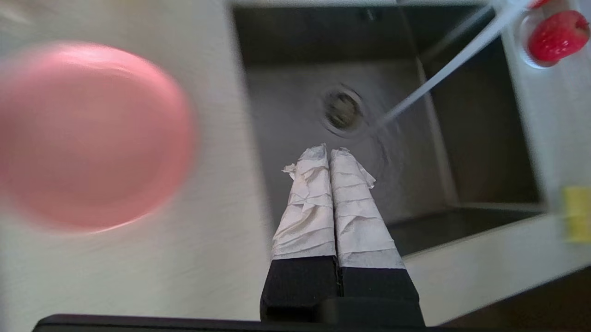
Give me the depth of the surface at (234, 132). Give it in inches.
15.6 in
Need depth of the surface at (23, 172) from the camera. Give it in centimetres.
30.8 cm
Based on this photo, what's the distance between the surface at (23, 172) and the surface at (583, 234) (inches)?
32.5 in
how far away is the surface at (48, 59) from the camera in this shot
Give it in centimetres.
33.4 cm
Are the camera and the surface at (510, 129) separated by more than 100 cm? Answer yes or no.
no
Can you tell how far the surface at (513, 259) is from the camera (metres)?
0.492 m
